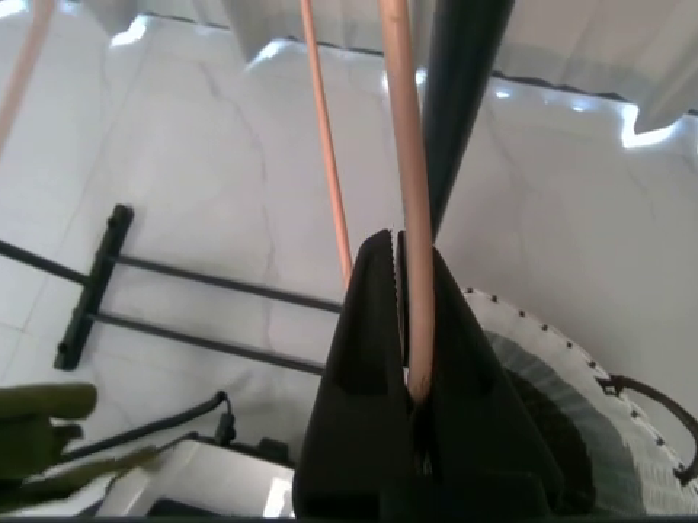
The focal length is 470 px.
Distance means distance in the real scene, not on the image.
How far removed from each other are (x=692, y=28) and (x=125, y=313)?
1356 mm

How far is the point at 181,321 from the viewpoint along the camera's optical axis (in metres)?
1.11

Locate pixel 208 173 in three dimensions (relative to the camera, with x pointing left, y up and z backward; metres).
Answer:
(0.357, 0.222, -1.209)

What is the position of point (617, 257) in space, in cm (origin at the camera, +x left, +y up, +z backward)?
(-61.8, 0.8, -108.3)

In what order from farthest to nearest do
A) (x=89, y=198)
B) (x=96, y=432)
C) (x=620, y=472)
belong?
(x=89, y=198)
(x=96, y=432)
(x=620, y=472)

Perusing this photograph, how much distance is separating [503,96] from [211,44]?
798 millimetres

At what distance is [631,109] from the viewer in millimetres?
1160

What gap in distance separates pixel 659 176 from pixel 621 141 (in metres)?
0.12

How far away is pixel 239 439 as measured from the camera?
103.9cm

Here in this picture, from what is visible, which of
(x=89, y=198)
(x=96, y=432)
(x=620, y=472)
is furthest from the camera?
(x=89, y=198)

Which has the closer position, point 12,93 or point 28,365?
point 28,365

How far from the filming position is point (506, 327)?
2.321 feet

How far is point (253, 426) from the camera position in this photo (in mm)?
1042

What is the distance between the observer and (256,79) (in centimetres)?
126.8

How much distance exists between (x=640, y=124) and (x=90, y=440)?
1.48m

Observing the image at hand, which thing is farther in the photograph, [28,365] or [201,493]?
[28,365]

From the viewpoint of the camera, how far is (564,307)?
1.07m

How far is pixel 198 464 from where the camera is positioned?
77.7cm

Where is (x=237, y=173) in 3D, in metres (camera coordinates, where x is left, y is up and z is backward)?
(0.281, 0.221, -1.202)

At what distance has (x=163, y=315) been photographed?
112.0cm

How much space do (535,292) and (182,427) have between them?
848 mm

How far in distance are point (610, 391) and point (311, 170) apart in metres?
0.83
